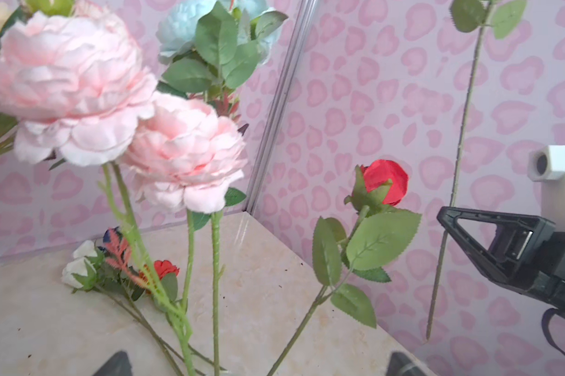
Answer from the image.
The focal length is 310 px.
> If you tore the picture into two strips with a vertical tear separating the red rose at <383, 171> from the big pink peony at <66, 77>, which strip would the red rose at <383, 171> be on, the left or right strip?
Right.
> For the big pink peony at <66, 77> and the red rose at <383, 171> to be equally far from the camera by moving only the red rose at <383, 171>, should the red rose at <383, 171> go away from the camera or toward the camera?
Toward the camera.
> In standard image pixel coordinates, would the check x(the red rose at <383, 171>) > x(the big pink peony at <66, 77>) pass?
Yes.
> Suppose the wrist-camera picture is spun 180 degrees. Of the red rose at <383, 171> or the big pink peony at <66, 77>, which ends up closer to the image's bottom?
The big pink peony.
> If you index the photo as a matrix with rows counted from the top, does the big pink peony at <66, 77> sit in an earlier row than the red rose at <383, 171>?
Yes.
